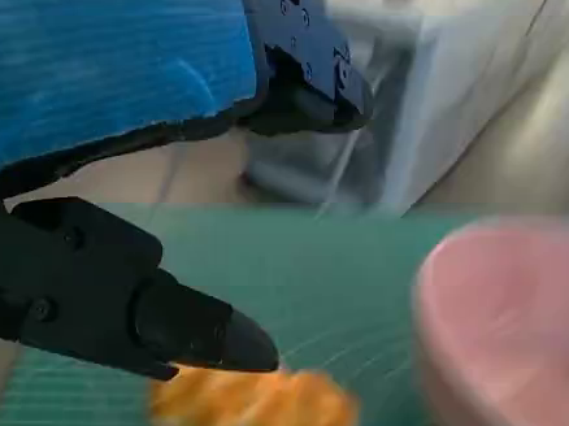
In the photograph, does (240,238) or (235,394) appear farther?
(240,238)

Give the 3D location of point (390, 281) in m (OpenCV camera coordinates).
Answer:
(0.085, 0.055, 0.412)

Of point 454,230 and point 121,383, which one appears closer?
point 121,383

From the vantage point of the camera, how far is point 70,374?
29.3 cm

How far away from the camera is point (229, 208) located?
0.466 m

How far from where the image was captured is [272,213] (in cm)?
47.9

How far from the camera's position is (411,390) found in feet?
1.043

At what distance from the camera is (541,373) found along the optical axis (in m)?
0.308

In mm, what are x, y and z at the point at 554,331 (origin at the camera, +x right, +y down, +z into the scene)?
(168, 74, 316)

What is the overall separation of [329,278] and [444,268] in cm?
14.4

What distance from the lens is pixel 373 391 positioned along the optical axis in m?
0.314

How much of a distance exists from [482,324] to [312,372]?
4.25 inches

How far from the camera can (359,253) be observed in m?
0.439

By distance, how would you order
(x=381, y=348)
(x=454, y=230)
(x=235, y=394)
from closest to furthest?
1. (x=235, y=394)
2. (x=381, y=348)
3. (x=454, y=230)

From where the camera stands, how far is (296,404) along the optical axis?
24.6 centimetres

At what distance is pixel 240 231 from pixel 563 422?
27.5 centimetres

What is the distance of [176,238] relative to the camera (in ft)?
1.400

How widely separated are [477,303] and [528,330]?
4.6cm

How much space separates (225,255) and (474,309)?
0.652ft

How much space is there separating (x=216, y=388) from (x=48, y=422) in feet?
0.327

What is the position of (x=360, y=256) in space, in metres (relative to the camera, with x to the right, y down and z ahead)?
(0.065, 0.038, 0.437)

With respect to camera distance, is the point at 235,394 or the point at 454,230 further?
the point at 454,230

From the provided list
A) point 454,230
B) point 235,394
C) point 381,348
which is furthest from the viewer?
point 454,230
